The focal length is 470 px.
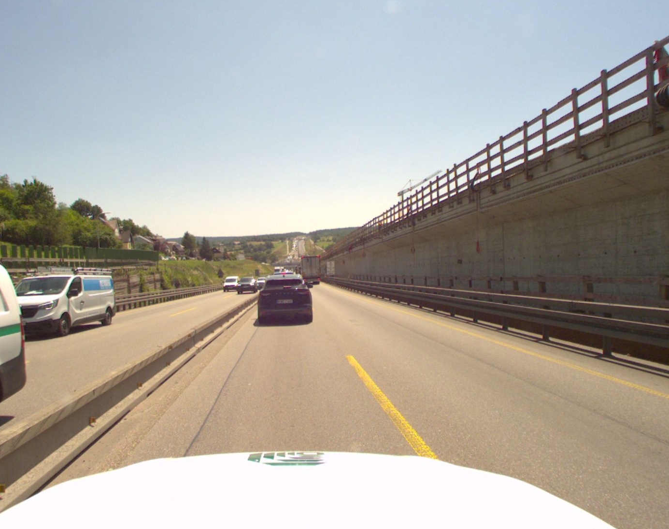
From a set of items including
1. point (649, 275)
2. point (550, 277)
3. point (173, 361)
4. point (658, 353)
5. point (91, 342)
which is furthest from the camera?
point (550, 277)

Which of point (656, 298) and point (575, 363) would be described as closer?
point (575, 363)

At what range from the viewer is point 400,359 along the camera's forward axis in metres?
8.45

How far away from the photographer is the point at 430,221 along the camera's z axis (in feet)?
88.1

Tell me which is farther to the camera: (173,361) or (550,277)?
(550,277)

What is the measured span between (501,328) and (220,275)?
203 ft

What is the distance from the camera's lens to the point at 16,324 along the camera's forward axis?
15.9 feet

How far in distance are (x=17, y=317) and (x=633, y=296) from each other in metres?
12.0

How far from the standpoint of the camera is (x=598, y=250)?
14.7 meters

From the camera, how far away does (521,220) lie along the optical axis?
19051 mm

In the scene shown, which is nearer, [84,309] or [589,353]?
[589,353]

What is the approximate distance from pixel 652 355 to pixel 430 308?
1087 cm

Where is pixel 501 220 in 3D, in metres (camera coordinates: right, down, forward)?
(6.66, -1.75, 20.18)

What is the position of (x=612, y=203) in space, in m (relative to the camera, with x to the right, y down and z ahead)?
(7.57, -1.66, 14.06)

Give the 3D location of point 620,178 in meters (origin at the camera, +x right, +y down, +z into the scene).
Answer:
(7.00, -2.09, 12.65)

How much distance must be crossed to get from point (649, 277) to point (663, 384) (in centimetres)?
487

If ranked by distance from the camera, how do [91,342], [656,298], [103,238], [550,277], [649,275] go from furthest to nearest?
[103,238] > [550,277] > [649,275] > [91,342] > [656,298]

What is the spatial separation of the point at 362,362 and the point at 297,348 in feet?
6.39

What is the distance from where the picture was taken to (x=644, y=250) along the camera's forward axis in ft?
42.5

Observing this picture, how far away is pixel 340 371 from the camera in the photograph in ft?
24.3

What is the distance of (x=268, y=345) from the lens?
1026cm

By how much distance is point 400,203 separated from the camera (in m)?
33.0

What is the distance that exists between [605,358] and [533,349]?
4.02 feet
